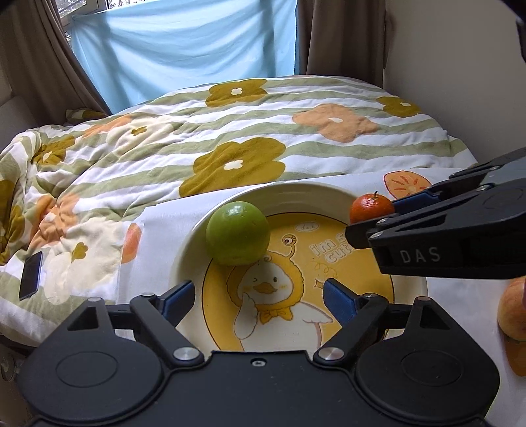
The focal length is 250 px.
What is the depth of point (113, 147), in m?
0.733
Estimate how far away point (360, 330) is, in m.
0.072
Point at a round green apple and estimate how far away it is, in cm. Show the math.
Pixel: (238, 230)
Edges: (205, 233), (270, 233)
Size in pixels = 270 − 205 = 65 px
Actual size ≈ 5.0 cm
Distance = focal length × actual size ÷ size in pixels = 250 × 5.0 ÷ 65 = 19.2 cm
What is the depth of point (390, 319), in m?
0.086
